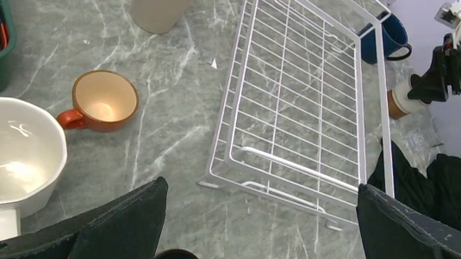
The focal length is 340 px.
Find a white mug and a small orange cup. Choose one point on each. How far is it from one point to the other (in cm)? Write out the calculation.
White mug: at (33, 144), depth ≈ 27.5 cm
Small orange cup: at (106, 100), depth ≈ 36.3 cm
Difference across the image ≈ 5.2 cm
Depth difference = 36.3 − 27.5 = 8.8 cm
Total distance = √(difference across the image² + depth difference²) = √(5.2² + 8.8²) = 10.2 cm
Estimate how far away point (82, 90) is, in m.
0.348
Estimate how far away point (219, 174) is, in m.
0.464
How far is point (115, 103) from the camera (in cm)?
37.1
